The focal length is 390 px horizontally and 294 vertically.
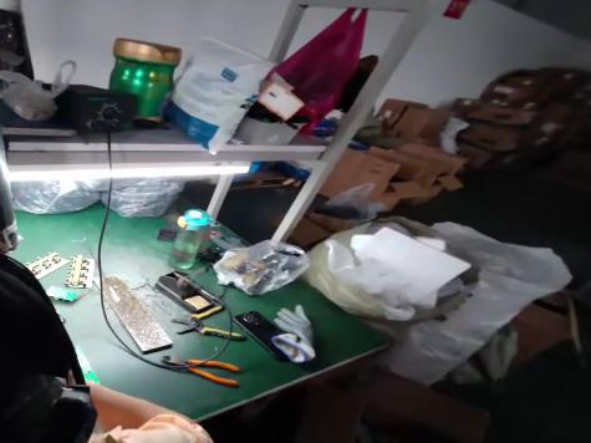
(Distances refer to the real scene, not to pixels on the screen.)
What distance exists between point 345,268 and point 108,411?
63.0cm

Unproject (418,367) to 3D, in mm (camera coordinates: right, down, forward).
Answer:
(432, 723, 1632)

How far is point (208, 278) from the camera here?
1090mm

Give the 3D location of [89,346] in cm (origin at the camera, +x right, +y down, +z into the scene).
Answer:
(-40.1, 33.8, 69.2)

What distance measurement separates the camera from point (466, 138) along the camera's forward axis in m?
7.255

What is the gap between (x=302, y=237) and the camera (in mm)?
2614

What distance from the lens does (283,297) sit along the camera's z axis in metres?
1.117

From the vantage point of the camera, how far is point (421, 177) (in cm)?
449.2

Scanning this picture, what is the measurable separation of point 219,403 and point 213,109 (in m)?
0.719

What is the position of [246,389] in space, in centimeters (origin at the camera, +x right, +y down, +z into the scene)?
(-8.6, 43.1, 73.8)

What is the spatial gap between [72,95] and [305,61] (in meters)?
0.595

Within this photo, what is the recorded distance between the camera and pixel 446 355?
1.595 m

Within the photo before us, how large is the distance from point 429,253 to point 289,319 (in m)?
0.371

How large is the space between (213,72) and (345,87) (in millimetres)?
388

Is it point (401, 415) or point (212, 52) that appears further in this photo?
point (401, 415)

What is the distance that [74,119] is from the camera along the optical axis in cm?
60.5

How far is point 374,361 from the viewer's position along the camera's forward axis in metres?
1.850

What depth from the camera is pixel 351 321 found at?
1.156 meters

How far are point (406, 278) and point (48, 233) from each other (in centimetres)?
98.4
